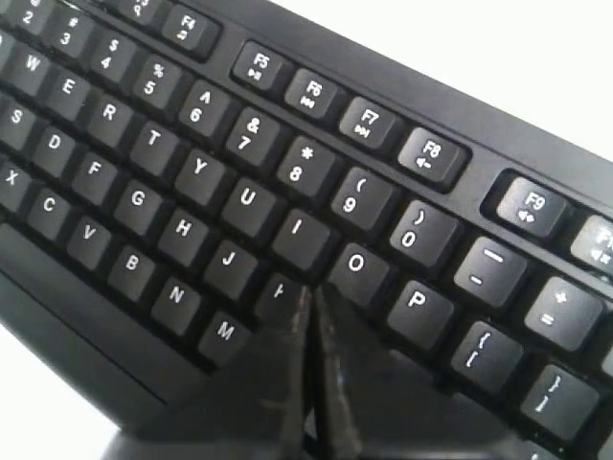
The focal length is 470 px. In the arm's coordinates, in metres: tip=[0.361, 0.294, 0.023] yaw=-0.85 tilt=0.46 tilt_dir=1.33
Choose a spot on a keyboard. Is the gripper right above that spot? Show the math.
Keyboard: pixel (209, 157)
Where the gripper would land: (324, 329)
Error right in the picture ≈ -0.039 m
Error up in the picture ≈ 0.049 m
Picture right, in the arm's axes = (cos(yaw), sin(yaw)) = (cos(-0.85), sin(-0.85)) = (0.660, -0.751)
Picture up, in the arm's axes = (-sin(yaw), cos(yaw)) = (0.751, 0.660)
Move = error right * picture right + error up * picture up = -0.039 * (0.660, -0.751) + 0.049 * (0.751, 0.660) = (0.011, 0.062) m
Goal = tip + move = (0.361, 0.294) + (0.011, 0.062) = (0.372, 0.356) m
Length of the move = sqrt(0.011^2 + 0.062^2) = 0.063 m
Lined up (within 0.02 m)? 0.063 >= 0.02, so no
